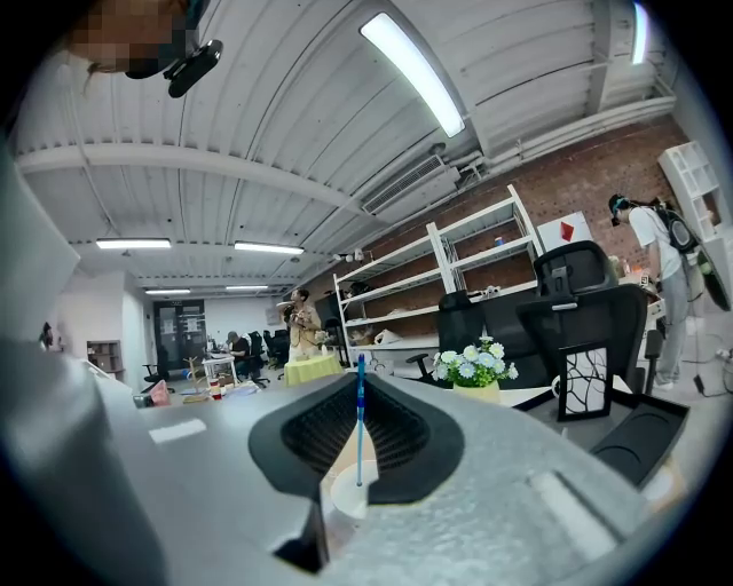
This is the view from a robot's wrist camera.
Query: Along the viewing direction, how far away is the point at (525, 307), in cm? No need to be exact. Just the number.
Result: 55
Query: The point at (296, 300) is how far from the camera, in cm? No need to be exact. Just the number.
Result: 227
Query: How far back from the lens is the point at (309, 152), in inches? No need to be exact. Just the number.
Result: 61
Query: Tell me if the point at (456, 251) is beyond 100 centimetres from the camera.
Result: yes
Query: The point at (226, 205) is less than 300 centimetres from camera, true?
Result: yes
